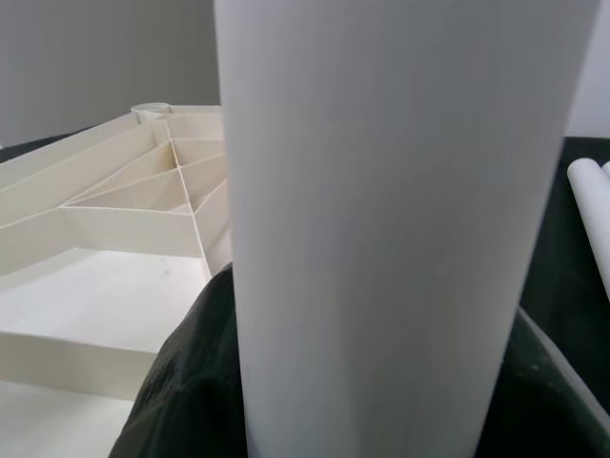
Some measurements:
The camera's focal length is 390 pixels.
The spot at (159, 281) has a depth from the camera of 26.0 centimetres.
The distance from the camera to the spot at (80, 222) comes out to 28.1 centimetres.
The depth of the spot at (152, 252) is 28.4 centimetres.
The distance separating the spot at (80, 222) and the spot at (167, 284) is roughly 8.7 centimetres.
The camera sees the spot at (167, 284) at a depth of 25.7 centimetres.
The camera is separated from the spot at (155, 253) by 28.3 centimetres.
